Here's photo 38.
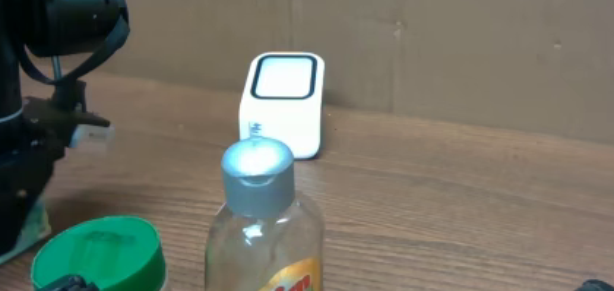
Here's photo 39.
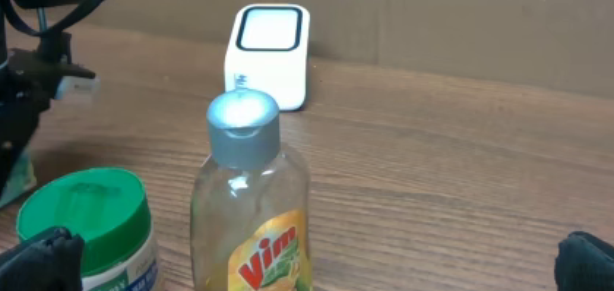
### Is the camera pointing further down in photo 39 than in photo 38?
Yes

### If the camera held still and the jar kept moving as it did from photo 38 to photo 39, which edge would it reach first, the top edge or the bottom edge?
The top edge

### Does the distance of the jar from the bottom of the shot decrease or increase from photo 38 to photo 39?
Increase

